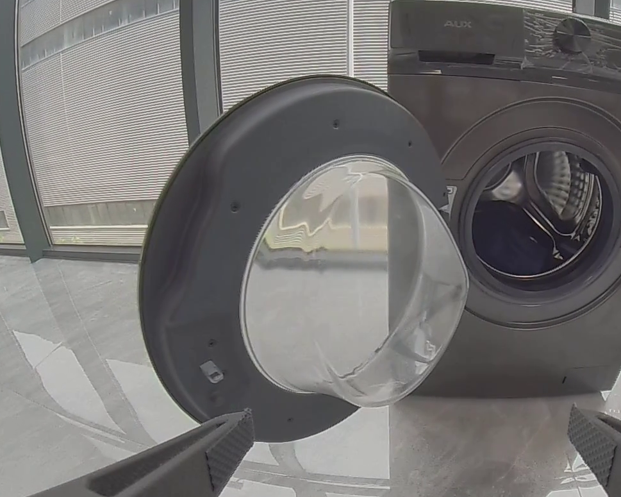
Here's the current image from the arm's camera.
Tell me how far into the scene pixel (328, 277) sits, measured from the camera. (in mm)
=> 360 millimetres
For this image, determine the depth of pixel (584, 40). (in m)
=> 0.345 metres
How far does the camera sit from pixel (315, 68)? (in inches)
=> 48.1 inches
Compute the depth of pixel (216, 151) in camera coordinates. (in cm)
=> 26.8 centimetres
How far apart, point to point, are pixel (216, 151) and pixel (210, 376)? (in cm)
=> 19.6 centimetres
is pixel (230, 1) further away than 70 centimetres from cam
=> Yep
